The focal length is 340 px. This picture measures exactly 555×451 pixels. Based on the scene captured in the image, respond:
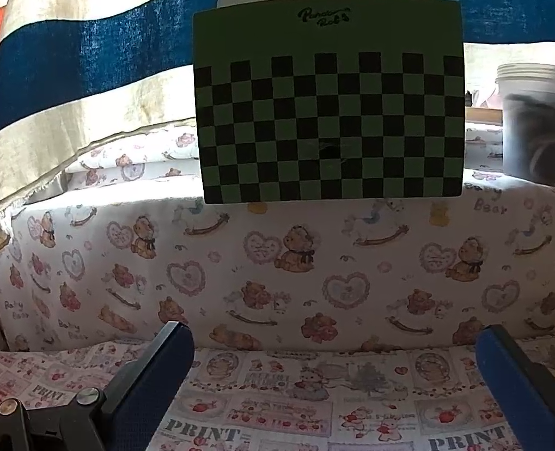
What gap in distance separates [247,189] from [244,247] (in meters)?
0.053

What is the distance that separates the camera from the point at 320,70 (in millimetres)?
182

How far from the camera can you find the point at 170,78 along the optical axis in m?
0.223

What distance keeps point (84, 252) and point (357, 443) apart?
28.0 centimetres

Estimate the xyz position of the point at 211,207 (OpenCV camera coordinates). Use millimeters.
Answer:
(-50, -14, 248)

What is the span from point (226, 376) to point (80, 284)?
17.5 centimetres

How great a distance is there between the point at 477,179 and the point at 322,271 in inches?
5.66

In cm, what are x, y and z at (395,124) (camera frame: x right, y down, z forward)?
(6.9, -6.1, 18.5)

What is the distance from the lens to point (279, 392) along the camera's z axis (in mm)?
225

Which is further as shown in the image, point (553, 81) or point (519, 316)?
point (519, 316)

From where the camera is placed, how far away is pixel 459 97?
0.172 m

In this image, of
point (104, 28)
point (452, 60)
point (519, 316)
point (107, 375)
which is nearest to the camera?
point (452, 60)

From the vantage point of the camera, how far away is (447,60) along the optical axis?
16.5 centimetres

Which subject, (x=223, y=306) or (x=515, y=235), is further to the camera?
(x=223, y=306)

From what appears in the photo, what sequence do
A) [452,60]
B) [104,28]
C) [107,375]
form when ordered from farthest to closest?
[107,375], [104,28], [452,60]

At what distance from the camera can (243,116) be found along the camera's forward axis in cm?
20.0

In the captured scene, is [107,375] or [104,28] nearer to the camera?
[104,28]

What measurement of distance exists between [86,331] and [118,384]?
0.302 meters

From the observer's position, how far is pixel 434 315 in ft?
0.800

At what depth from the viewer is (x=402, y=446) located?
164 millimetres

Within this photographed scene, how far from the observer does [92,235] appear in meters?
0.276

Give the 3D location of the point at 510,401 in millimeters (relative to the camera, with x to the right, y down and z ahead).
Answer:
(58, 46, 62)

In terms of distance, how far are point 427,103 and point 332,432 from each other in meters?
0.216
